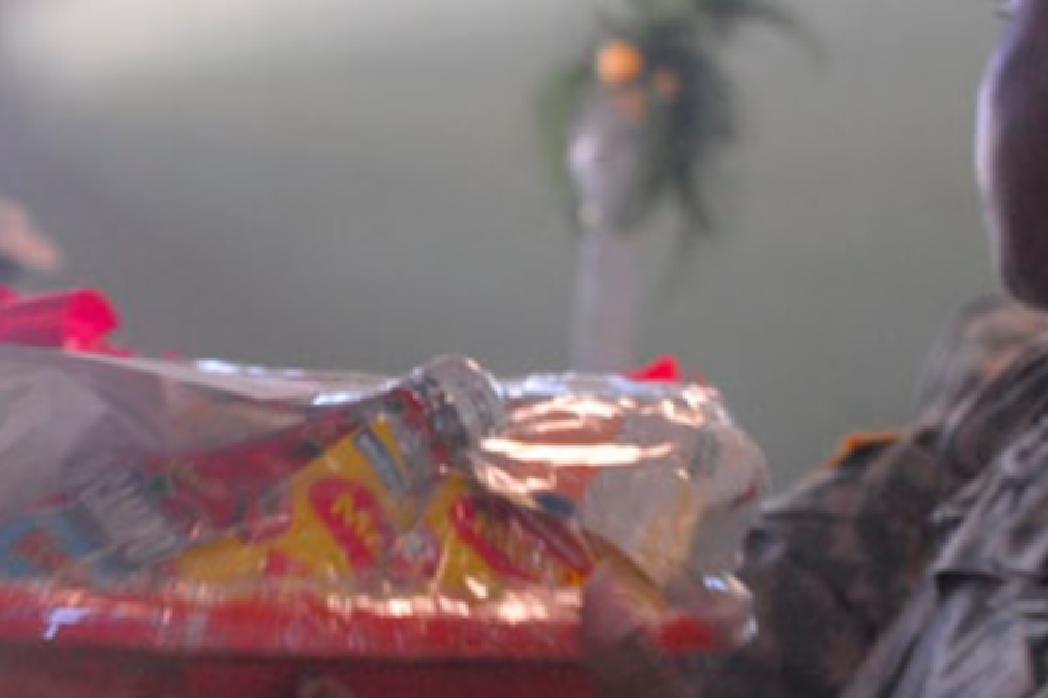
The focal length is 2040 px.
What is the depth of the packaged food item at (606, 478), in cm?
73.0
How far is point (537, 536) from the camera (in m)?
0.632
